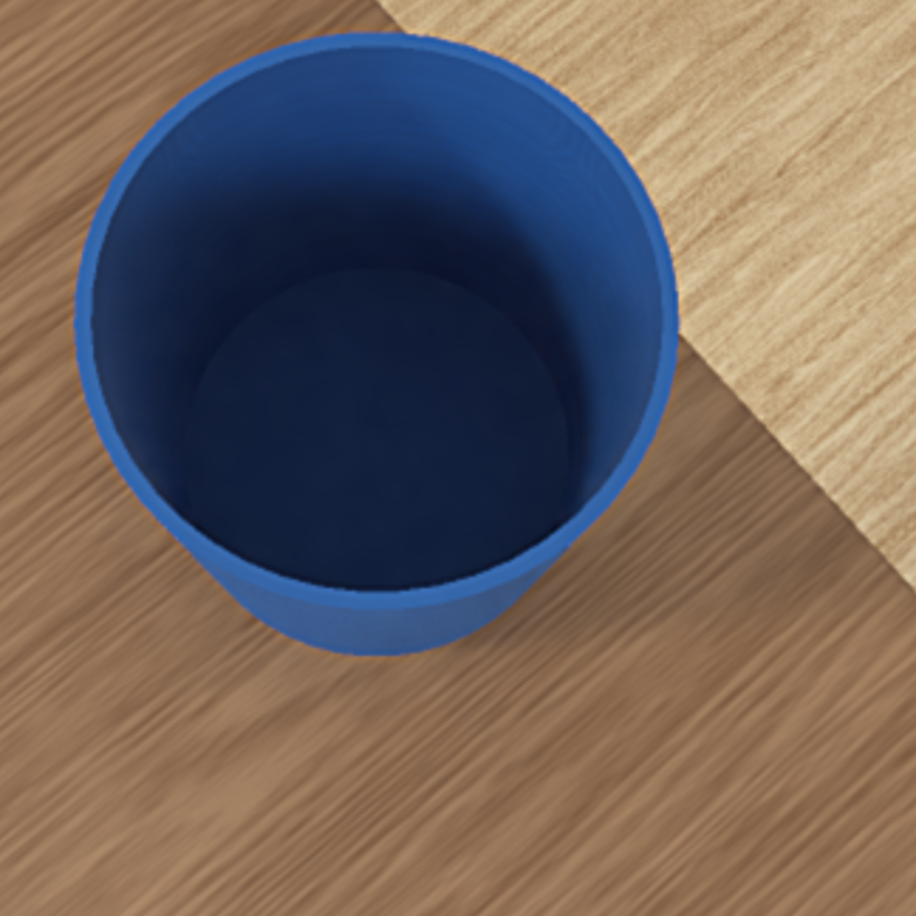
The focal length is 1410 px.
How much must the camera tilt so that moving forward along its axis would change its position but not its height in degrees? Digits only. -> 78
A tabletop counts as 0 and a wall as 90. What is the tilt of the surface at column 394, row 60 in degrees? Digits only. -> 89
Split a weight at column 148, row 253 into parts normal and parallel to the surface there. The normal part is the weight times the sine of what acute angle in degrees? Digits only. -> 0
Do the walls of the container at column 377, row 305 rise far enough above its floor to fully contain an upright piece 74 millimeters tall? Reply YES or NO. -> YES.
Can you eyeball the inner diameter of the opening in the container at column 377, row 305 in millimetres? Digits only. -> 122
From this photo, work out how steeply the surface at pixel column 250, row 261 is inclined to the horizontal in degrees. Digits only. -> 90
